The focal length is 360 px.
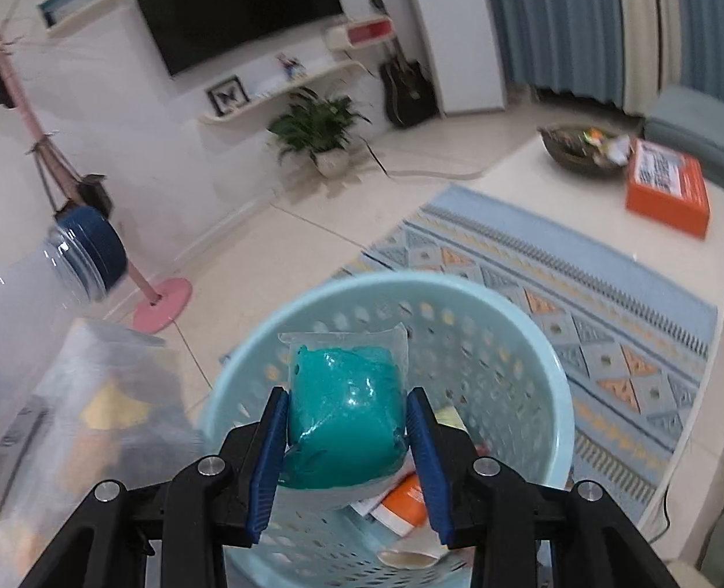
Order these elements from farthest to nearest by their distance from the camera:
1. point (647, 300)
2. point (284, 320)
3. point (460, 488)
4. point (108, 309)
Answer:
1. point (108, 309)
2. point (647, 300)
3. point (284, 320)
4. point (460, 488)

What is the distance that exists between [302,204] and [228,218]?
0.414m

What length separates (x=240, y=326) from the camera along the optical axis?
130.9cm

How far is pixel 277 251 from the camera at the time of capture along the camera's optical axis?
5.205 feet

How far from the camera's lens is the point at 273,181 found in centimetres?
191.7

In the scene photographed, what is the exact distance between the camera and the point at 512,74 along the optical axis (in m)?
2.037

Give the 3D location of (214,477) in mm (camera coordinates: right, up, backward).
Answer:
(-33, -41, -68)

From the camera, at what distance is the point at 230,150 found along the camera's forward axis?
1.676 metres

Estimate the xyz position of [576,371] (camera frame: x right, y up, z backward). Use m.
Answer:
(0.317, -0.110, -0.450)

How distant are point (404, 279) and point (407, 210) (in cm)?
131.1

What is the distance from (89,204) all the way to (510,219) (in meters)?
1.490

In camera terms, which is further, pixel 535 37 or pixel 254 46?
pixel 535 37

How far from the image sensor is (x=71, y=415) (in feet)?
0.581

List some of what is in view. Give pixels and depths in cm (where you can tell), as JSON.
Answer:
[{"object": "orange box", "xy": [668, 187]}, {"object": "light blue perforated waste basket", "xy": [525, 330], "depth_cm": 23.3}, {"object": "patterned rug", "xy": [554, 284], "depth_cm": 56.8}, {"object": "orange packet", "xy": [404, 504], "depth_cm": 32.9}, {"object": "white coffee table", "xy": [699, 238]}, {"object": "dark bowl", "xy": [581, 148], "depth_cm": 74.1}]

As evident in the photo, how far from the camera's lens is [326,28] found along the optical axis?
5.456 feet

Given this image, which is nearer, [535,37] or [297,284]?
[297,284]

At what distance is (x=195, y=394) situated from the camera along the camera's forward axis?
1131 millimetres

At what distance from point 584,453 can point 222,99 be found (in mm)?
1920
